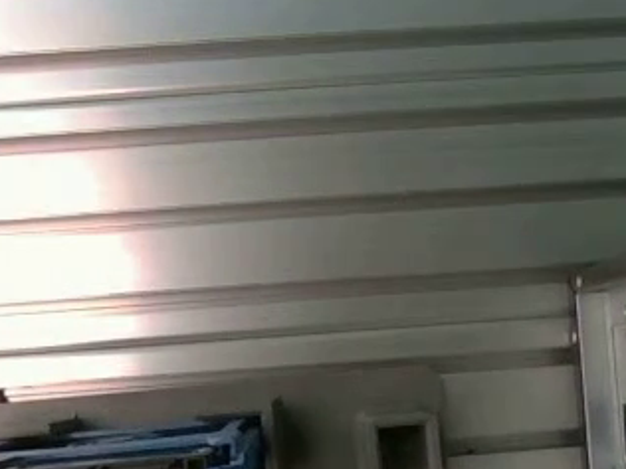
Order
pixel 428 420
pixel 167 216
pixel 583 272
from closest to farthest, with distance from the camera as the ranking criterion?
1. pixel 428 420
2. pixel 583 272
3. pixel 167 216

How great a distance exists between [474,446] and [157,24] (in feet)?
0.83

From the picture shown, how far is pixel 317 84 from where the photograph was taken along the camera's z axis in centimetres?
39.1

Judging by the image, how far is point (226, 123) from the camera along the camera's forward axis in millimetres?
388

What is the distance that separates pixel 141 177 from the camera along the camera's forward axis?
383 mm

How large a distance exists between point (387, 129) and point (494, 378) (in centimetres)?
13.1

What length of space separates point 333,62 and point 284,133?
4.2cm

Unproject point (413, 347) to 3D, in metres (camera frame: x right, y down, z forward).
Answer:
(0.048, 0.054, 0.371)

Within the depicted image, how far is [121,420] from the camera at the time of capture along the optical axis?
1.173ft

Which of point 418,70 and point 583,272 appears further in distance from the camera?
point 418,70

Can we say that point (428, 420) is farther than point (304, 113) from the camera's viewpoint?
No

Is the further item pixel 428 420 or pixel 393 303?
pixel 393 303

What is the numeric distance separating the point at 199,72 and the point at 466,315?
6.85 inches

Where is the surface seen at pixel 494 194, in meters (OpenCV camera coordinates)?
(0.088, -0.019, 0.386)

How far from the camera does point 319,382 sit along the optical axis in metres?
0.36

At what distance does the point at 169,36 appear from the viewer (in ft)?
1.29

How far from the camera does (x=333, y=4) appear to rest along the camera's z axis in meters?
0.40

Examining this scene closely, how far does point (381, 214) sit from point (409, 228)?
1.5 cm

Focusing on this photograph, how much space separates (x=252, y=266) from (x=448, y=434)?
12.3 centimetres

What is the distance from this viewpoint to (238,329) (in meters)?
0.37

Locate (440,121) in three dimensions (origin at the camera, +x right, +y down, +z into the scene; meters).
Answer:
(0.062, -0.054, 0.391)

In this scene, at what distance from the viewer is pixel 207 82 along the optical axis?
1.282 ft

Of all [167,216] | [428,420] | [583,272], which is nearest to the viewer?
[428,420]
